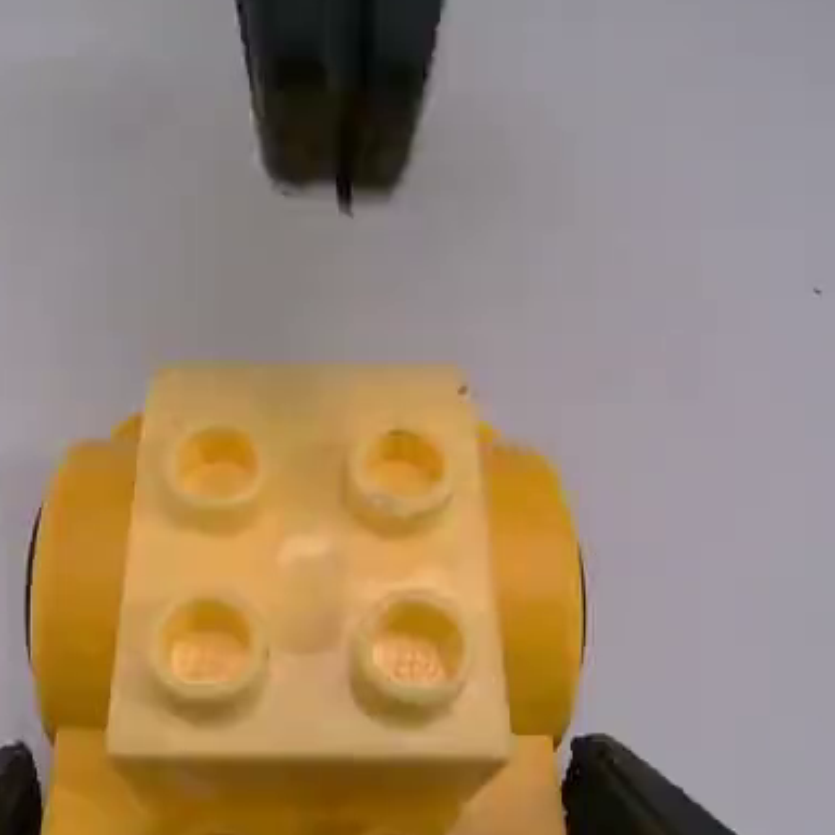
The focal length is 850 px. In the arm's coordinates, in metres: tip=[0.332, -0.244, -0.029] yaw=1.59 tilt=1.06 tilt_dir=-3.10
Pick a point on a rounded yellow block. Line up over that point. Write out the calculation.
Rounded yellow block: at (536, 571)
Spot straight below the gripper: (307, 788)
Error right in the image ≈ 0.023 m
Error up in the image ≈ 0.014 m
Image right, in the arm's axes = (cos(yaw), sin(yaw)) = (cos(1.59), sin(1.59)) = (-0.019, 1.000)
Image up, in the arm's axes = (-sin(yaw), cos(yaw)) = (-1.000, -0.019)
Move = error right × image right + error up × image up = 0.023 × (-0.019, 1.000) + 0.014 × (-1.000, -0.019) = (-0.014, 0.023) m
New position = tip + move = (0.332, -0.244) + (-0.014, 0.023) = (0.318, -0.221) m
Length of the move = √((-0.014)² + 0.023²) = 0.027 m
Lined up to begin with (within 0.02 m)? 0.027 ≥ 0.02, so no
